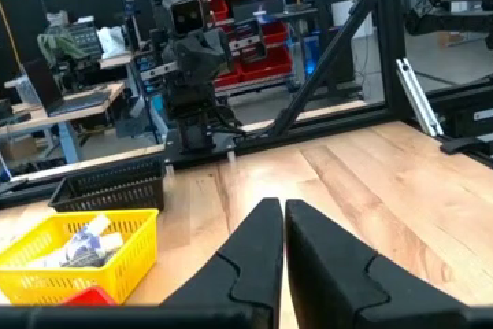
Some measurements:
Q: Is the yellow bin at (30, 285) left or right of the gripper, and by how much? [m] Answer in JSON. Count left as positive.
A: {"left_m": 0.22}
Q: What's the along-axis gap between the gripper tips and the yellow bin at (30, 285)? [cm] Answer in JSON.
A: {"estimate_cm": 25}
